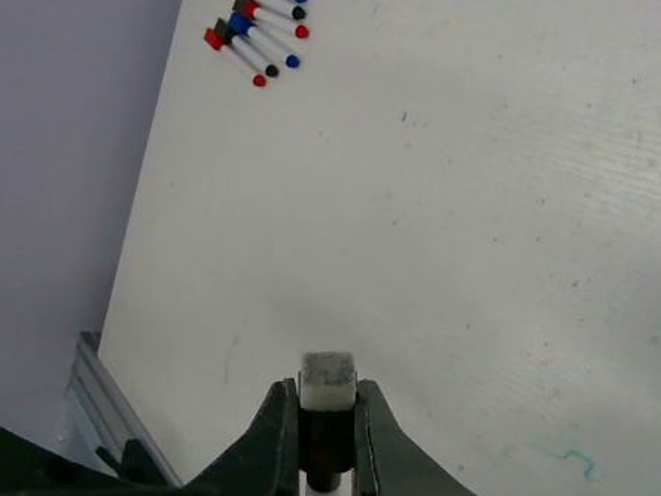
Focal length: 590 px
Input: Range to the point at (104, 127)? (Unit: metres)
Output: 0.647 metres
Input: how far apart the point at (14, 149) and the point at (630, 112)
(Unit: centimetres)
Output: 56.8 centimetres
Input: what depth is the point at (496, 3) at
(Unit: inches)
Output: 12.6 inches
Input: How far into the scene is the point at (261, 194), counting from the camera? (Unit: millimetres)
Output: 464 millimetres
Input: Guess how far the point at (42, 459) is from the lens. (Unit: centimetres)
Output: 15.1 centimetres
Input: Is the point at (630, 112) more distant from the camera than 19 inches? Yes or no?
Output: no
